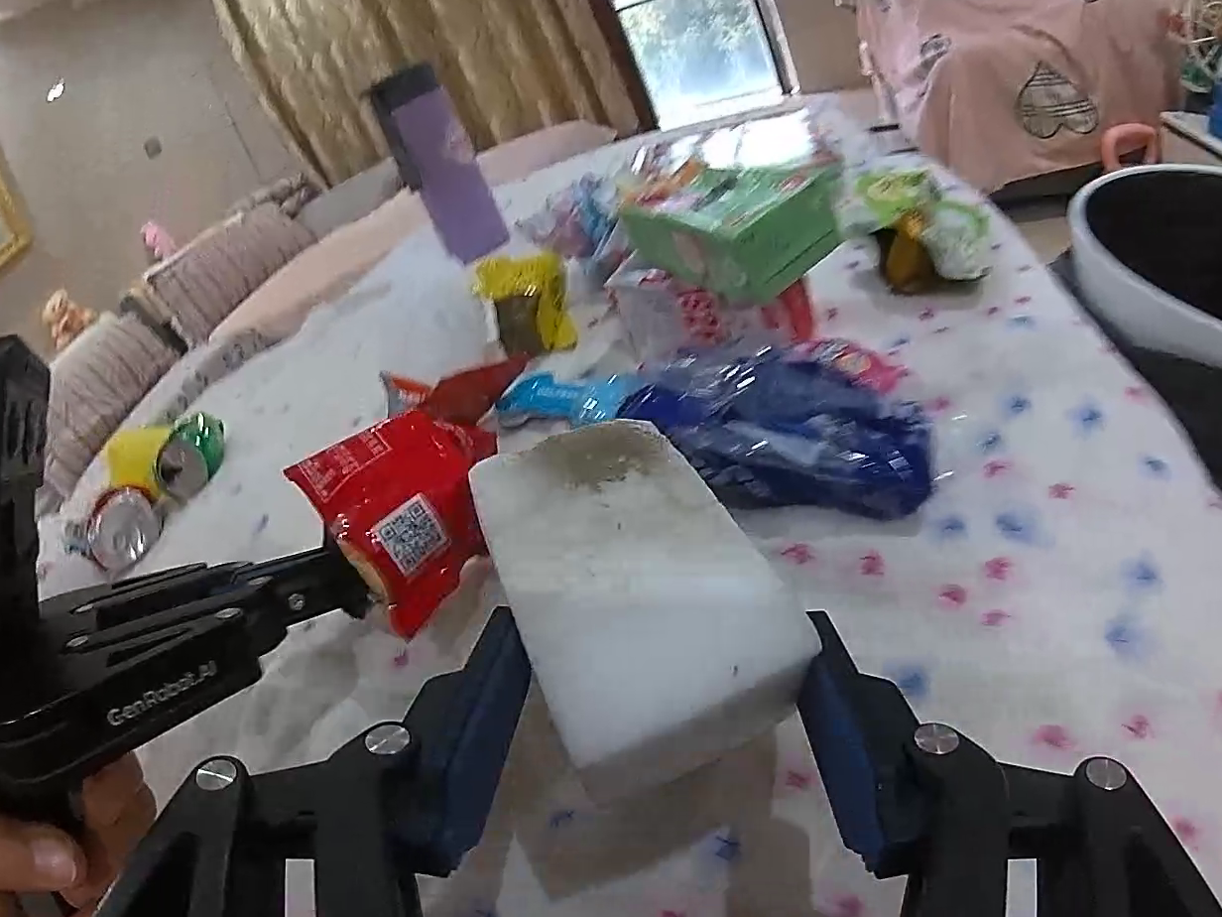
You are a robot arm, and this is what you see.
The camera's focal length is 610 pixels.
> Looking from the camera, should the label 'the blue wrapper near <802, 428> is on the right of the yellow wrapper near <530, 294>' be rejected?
no
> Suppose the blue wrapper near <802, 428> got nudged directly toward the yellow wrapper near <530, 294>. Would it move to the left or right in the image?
left
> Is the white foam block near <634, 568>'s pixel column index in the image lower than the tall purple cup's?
no
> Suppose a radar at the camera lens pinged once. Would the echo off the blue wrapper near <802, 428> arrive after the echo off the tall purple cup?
no
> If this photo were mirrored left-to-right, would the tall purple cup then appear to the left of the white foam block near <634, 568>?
no
